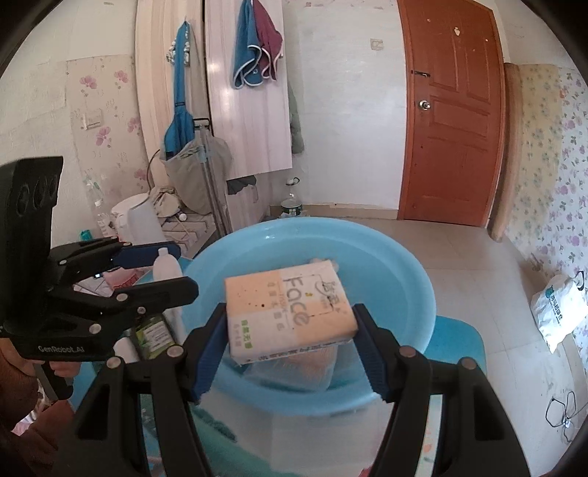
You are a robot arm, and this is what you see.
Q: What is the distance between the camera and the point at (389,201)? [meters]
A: 1.391 m.
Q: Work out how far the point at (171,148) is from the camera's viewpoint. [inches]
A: 25.4 in.
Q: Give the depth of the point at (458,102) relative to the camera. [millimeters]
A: 871 mm.
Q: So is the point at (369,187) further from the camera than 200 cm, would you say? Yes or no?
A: No.
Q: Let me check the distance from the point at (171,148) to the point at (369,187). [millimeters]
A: 1171 mm.
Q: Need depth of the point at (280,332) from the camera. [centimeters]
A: 8.8 cm.
